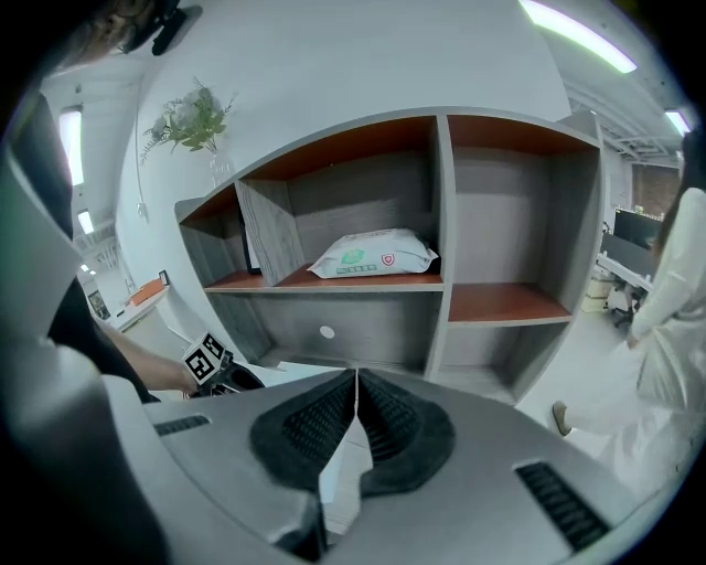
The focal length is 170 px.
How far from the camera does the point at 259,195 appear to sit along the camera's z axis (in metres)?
0.27

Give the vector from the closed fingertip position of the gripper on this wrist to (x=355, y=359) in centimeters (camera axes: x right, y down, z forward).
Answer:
(1.0, 20.0, 42.6)

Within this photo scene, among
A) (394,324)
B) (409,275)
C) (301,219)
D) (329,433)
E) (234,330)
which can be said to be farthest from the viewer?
(234,330)

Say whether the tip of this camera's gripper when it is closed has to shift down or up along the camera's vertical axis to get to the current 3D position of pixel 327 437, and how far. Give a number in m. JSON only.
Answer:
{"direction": "down", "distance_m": 0.026}

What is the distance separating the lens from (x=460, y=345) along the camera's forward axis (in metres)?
0.39

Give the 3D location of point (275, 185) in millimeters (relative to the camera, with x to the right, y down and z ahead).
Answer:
(-167, -206, 300)

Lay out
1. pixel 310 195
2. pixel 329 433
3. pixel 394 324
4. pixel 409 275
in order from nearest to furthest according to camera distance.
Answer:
pixel 329 433 → pixel 409 275 → pixel 310 195 → pixel 394 324

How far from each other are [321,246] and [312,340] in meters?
0.34

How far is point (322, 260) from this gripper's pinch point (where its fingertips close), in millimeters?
198

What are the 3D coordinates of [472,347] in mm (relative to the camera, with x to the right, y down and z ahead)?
(320, 171, 381)

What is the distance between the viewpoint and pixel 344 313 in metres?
0.46

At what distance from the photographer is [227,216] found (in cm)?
42.3

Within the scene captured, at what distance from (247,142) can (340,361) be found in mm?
707

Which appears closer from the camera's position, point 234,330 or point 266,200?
point 266,200

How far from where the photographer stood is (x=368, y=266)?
250mm

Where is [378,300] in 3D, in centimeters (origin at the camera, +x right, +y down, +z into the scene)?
(5.9, 4.1, 40.5)

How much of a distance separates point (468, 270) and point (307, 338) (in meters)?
0.52

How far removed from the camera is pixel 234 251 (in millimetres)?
475

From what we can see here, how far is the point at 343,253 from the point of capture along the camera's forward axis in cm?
25.4

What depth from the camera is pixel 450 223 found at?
0.17m

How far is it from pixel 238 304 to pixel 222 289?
0.586 feet

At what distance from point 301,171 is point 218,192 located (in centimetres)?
16.9

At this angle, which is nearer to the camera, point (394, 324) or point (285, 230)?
point (285, 230)

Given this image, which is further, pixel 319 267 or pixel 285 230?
pixel 285 230

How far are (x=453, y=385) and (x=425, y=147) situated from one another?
0.56 meters

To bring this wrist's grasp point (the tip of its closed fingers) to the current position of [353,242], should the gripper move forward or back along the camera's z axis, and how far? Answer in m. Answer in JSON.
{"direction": "forward", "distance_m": 0.160}

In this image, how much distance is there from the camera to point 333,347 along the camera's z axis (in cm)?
53.6
